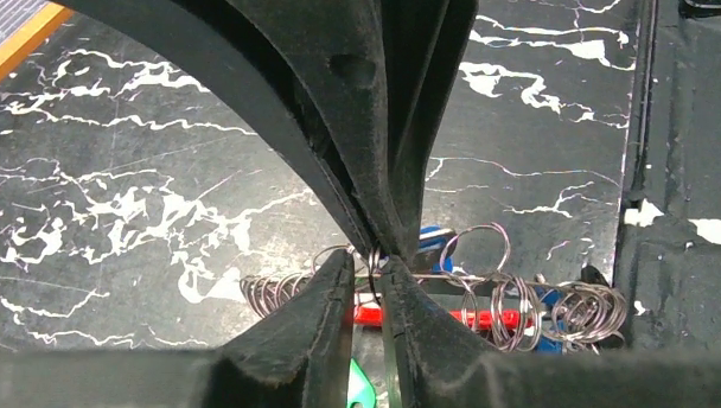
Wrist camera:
Looking at this photo, what's the depth of the spot at pixel (409, 324)? Round it.
9 cm
How much farther from the camera is the spot at pixel (517, 100) than the spot at pixel (29, 363)? Round it.
25 cm
I'd like the distance from the camera to the spot at pixel (171, 88). Round it.
35 cm
Can you tell if the spot at pixel (179, 212) is more than 50 cm away from the camera? Yes or no?
no
Estimate, in the real 3D scene, the distance from the spot at pixel (29, 363) to the spot at pixel (409, 324). Round it.
6 cm
Guess how far the spot at pixel (179, 234) is from the lens. Round it.
30 cm
